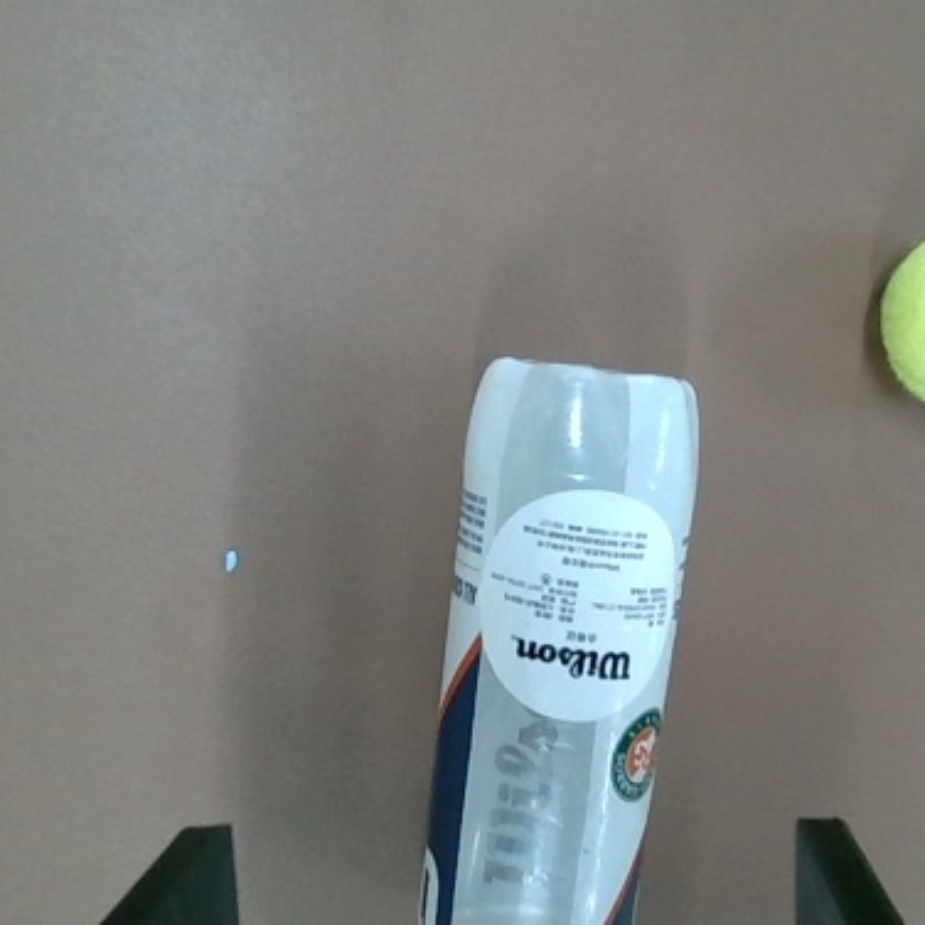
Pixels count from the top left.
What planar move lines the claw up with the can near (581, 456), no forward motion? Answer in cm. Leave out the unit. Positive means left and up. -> -1.3, +5.6
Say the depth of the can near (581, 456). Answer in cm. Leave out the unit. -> 27.7
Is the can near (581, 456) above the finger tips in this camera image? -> yes
